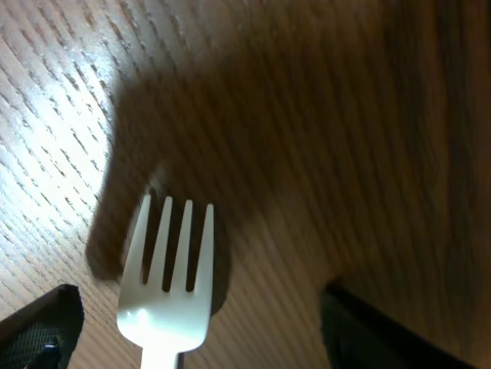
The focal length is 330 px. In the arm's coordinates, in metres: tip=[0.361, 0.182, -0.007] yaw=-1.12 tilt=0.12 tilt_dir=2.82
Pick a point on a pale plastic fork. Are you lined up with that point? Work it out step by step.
Pale plastic fork: at (162, 319)
Going straight down, the gripper lands at: (195, 303)
Gap right in the picture ≈ -0.009 m
Gap up in the picture ≈ -0.001 m
Picture right, in the arm's axes = (cos(yaw), sin(yaw)) = (cos(-1.12), sin(-1.12)) = (0.436, -0.900)
Picture up, in the arm's axes = (-sin(yaw), cos(yaw)) = (0.900, 0.436)
Move = gap right × picture right + gap up × picture up = -0.009 × (0.436, -0.900) + (-0.001) × (0.900, 0.436) = (-0.005, 0.008) m
New position = tip + move = (0.361, 0.182) + (-0.005, 0.008) = (0.356, 0.190) m
Length of the move = √((-0.005)² + 0.008²) = 0.009 m
Lined up (within 0.02 m)? 0.009 < 0.02, so yes
